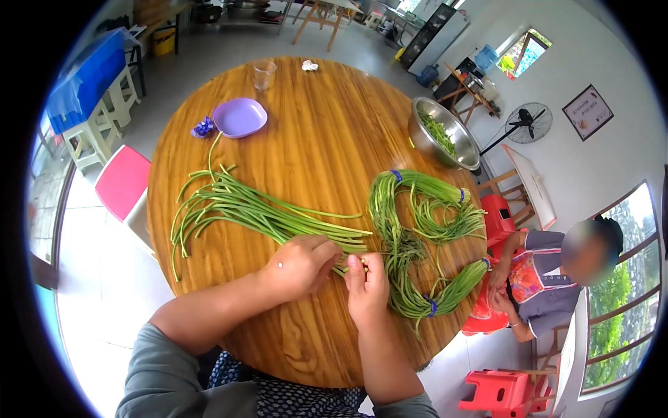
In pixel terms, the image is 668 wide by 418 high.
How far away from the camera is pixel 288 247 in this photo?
29.7 cm

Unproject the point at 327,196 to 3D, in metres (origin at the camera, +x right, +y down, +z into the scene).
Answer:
(-0.057, -0.038, 0.467)

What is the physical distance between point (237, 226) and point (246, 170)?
0.415ft

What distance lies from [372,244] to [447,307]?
10.07 inches

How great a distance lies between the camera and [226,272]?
0.316m

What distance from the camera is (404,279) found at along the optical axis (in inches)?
16.28

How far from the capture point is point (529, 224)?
148.5cm

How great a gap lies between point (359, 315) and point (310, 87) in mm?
678

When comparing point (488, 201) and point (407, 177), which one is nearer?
point (407, 177)

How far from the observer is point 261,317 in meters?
0.303

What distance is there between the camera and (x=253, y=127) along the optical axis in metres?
0.439

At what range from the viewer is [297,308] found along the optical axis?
0.342 meters

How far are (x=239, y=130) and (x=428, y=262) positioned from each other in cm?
56.1

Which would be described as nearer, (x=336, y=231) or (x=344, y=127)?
(x=336, y=231)

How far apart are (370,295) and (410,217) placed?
0.976 ft

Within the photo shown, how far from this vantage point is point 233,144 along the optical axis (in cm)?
41.2

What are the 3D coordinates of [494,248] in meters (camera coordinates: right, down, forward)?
(1.336, 0.330, 1.700)

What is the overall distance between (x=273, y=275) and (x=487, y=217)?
1.273 metres

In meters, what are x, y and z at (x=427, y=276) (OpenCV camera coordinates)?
(0.183, 0.156, 0.492)

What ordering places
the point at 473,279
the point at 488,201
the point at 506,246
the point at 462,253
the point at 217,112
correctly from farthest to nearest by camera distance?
the point at 488,201
the point at 506,246
the point at 462,253
the point at 473,279
the point at 217,112

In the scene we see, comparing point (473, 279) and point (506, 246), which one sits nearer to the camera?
point (473, 279)

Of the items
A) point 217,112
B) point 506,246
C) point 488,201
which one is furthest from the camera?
point 488,201

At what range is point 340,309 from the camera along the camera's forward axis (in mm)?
379
